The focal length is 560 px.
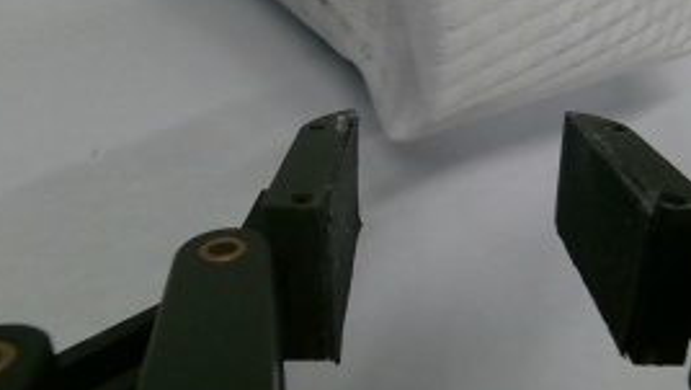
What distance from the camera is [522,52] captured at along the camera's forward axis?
0.137 meters

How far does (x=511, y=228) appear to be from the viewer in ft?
0.490

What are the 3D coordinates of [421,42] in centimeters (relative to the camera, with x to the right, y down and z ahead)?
(1.9, -3.7, 13.3)

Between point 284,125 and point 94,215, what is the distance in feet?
0.157

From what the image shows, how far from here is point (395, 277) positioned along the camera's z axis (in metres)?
0.140

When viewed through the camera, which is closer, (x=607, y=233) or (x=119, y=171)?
(x=607, y=233)

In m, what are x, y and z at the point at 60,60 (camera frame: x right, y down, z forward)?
(-0.068, -0.032, 0.139)

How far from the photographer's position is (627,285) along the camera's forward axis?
0.250 ft

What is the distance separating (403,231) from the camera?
0.470 ft

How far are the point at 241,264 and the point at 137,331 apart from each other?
1.5 cm

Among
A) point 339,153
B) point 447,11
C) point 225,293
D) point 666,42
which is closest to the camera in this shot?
point 225,293

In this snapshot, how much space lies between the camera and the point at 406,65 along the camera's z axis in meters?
0.138

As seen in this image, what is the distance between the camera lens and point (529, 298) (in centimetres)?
14.4

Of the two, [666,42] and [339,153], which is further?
[666,42]

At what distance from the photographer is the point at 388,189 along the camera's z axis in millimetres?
146

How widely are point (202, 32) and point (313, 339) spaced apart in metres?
0.098

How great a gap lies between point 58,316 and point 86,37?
66mm

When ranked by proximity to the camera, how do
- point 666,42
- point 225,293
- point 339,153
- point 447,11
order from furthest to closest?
point 666,42
point 447,11
point 339,153
point 225,293

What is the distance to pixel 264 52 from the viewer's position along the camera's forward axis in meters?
0.150

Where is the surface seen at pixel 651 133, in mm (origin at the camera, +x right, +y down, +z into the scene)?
(99, -20, 170)

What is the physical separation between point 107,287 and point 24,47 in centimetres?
6.1

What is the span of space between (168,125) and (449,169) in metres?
0.072

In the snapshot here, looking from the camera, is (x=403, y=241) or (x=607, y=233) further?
(x=403, y=241)
